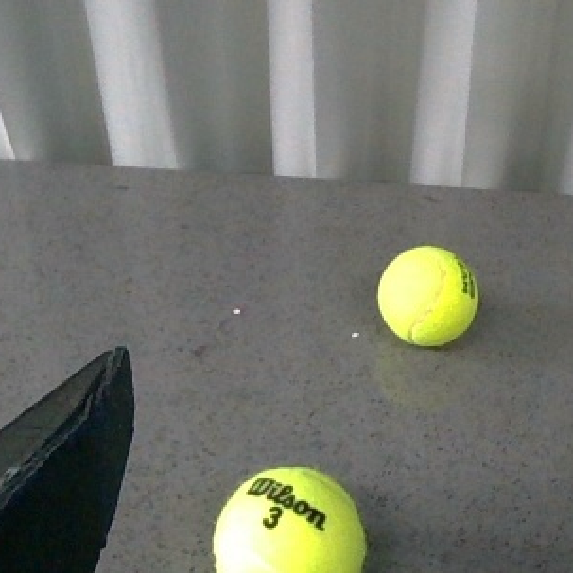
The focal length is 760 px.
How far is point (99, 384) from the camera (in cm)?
8.9
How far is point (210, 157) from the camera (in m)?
0.748
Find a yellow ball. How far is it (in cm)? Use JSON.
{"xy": [288, 541], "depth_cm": 32.4}
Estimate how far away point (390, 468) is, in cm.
43.4
